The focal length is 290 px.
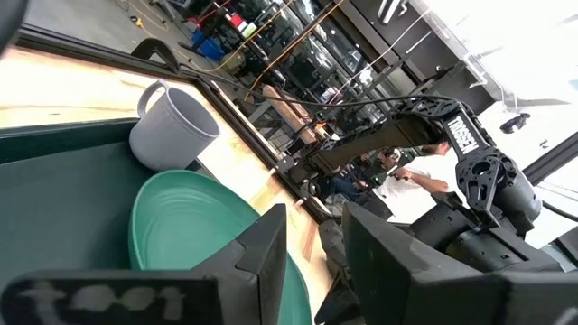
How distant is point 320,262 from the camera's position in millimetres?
651

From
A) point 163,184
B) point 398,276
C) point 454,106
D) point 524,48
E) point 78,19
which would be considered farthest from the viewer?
point 524,48

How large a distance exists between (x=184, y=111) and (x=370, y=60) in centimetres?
457.3

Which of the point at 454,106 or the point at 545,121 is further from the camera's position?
the point at 545,121

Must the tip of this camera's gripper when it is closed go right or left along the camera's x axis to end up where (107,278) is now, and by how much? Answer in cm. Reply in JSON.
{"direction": "left", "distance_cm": 3.2}

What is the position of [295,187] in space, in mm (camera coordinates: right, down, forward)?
(13, 60, 818)

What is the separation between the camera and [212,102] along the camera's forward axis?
2.767 feet

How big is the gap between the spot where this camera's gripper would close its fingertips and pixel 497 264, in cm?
23.7

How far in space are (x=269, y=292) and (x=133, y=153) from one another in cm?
39.1

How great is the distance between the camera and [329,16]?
450.3cm

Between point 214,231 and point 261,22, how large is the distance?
4.927m

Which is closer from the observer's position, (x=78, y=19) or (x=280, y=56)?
(x=78, y=19)

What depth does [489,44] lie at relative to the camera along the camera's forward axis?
3909 mm

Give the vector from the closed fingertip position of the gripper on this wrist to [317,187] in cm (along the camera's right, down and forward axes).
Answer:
(6.2, 4.0, 69.6)

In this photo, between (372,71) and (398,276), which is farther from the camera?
(372,71)

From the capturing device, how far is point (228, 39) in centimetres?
489.9

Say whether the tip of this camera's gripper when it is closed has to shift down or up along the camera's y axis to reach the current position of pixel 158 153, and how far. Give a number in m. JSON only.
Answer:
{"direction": "up", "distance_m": 0.035}

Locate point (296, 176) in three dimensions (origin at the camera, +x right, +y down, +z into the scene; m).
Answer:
(0.015, 0.030, 0.816)

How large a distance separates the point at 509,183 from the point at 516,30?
170.59 inches

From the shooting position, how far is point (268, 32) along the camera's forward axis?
4.694m

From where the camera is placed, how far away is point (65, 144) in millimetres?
302

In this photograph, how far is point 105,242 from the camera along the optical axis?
0.271 metres

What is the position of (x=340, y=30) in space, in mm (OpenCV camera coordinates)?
(769, -2093, 4498)

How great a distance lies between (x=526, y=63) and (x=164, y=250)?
4739mm

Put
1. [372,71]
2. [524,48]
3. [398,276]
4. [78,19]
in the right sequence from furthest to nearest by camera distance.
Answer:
[372,71] > [524,48] > [78,19] > [398,276]

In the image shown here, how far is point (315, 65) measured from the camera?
4600 mm

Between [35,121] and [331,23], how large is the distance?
189.19 inches
